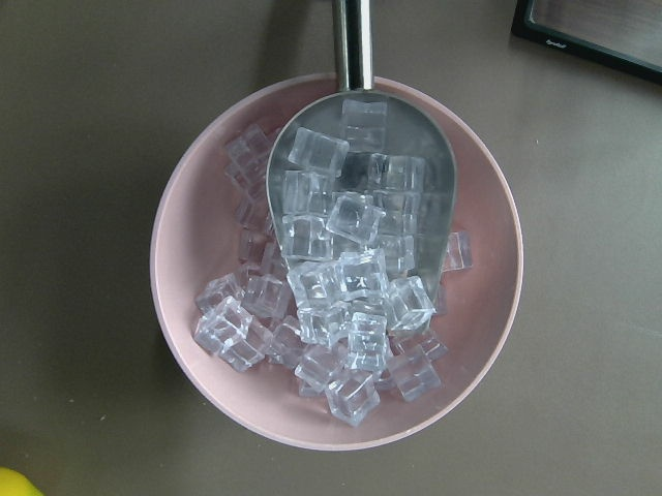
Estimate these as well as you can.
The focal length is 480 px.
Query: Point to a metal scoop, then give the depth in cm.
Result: column 358, row 208, 25.9 cm
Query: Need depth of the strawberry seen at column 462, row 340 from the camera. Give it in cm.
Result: There isn't a strawberry in this view.
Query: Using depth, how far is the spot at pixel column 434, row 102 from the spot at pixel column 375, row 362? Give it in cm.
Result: About 14.6 cm, straight-line.
